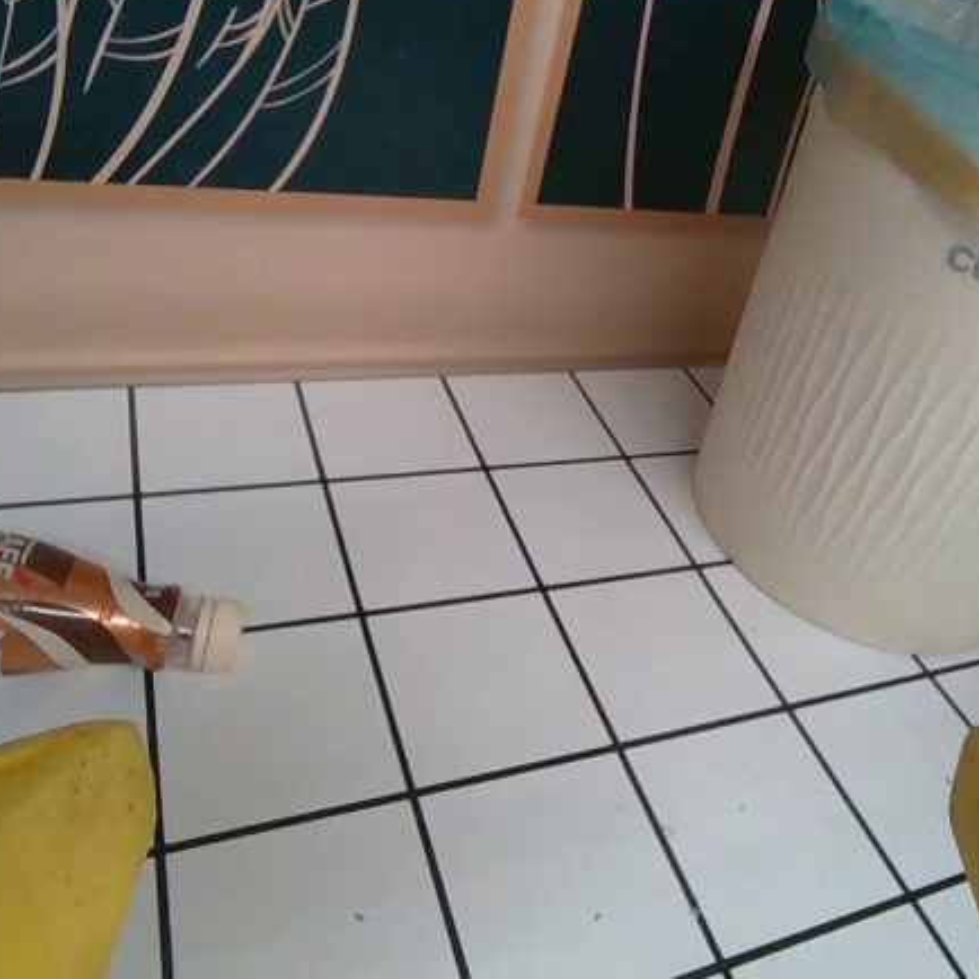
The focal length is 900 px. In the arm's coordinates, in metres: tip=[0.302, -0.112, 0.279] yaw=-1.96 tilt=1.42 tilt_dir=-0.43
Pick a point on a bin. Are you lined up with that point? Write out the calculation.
Bin: pixel (928, 438)
Going straight down, the gripper lands: below the image
Offset right in the image ~ 0.211 m
Offset up in the image ~ 0.285 m
Image right, in the arm's axes = (cos(yaw), sin(yaw)) = (cos(-1.96), sin(-1.96)) = (-0.379, -0.925)
Image up, in the arm's axes = (-sin(yaw), cos(yaw)) = (0.925, -0.379)
Move = offset right * image right + offset up * image up = 0.211 * (-0.379, -0.925) + 0.285 * (0.925, -0.379) = (0.184, -0.303) m
Goal = tip + move = (0.302, -0.112) + (0.184, -0.303) = (0.486, -0.415) m
Distance to move = sqrt(0.184**2 + (-0.303)**2) = 0.354 m
Lined up (within 0.02 m)? 0.354 >= 0.02, so no
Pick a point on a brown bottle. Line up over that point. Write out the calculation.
Brown bottle: pixel (14, 598)
Going straight down, the gripper lands: below the image
Offset right in the image ~ -0.168 m
Offset up in the image ~ 0.193 m
Image right, in the arm's axes = (cos(yaw), sin(yaw)) = (cos(-1.96), sin(-1.96)) = (-0.379, -0.925)
Image up, in the arm's axes = (-sin(yaw), cos(yaw)) = (0.925, -0.379)
Move = offset right * image right + offset up * image up = -0.168 * (-0.379, -0.925) + 0.193 * (0.925, -0.379) = (0.242, 0.082) m
Goal = tip + move = (0.302, -0.112) + (0.242, 0.082) = (0.544, -0.030) m
Distance to move = sqrt(0.242**2 + 0.082**2) = 0.256 m
Lined up before moving (within 0.02 m)? 0.256 >= 0.02, so no
